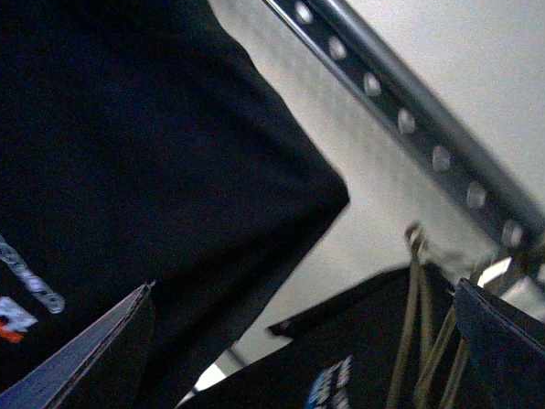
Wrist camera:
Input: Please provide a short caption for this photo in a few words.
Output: Dark fabric items hanging indoors
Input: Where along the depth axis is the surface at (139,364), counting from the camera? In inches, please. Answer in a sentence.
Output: As far as I can tell, the surface at (139,364) is 3.6 inches from the camera.
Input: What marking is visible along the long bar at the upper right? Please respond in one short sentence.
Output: A row of regularly spaced, light round spots runs along the bar.
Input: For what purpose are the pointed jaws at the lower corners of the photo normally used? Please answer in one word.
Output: Grasping
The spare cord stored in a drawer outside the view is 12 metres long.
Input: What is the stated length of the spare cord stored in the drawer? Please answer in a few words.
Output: 12 metres
